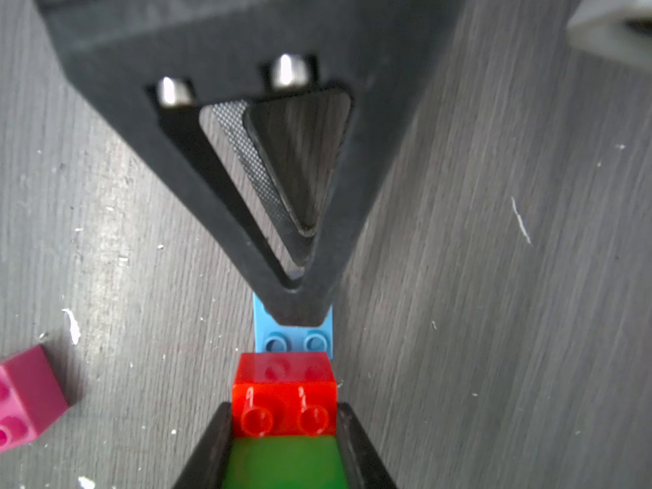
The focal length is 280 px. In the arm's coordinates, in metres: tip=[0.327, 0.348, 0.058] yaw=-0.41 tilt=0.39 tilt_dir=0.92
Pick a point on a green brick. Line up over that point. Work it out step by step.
Green brick: pixel (285, 469)
Spot straight below the gripper: (297, 416)
Error right in the image ≈ -0.006 m
Error up in the image ≈ 0.001 m
Image right, in the arm's axes = (cos(yaw), sin(yaw)) = (cos(-0.41), sin(-0.41)) = (0.917, -0.399)
Image up, in the arm's axes = (-sin(yaw), cos(yaw)) = (0.399, 0.917)
Move = error right × image right + error up × image up = -0.006 × (0.917, -0.399) + 0.001 × (0.399, 0.917) = (-0.005, 0.003) m
Target = tip + move = (0.327, 0.348) + (-0.005, 0.003) = (0.322, 0.351) m
Distance to move = √((-0.005)² + 0.003²) = 0.006 m
Lined up before moving (within 0.02 m)? 0.006 < 0.02, so yes
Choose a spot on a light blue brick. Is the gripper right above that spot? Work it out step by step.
Light blue brick: pixel (274, 338)
Spot straight below the gripper: (297, 416)
Error right in the image ≈ -0.008 m
Error up in the image ≈ 0.019 m
Image right, in the arm's axes = (cos(yaw), sin(yaw)) = (cos(-0.41), sin(-0.41)) = (0.917, -0.399)
Image up, in the arm's axes = (-sin(yaw), cos(yaw)) = (0.399, 0.917)
Move = error right × image right + error up × image up = -0.008 × (0.917, -0.399) + 0.019 × (0.399, 0.917) = (0.000, 0.021) m
Target = tip + move = (0.327, 0.348) + (0.000, 0.021) = (0.327, 0.369) m
Distance to move = √(0.000² + 0.021²) = 0.021 m
Lined up (within 0.02 m)? 0.021 ≥ 0.02, so no
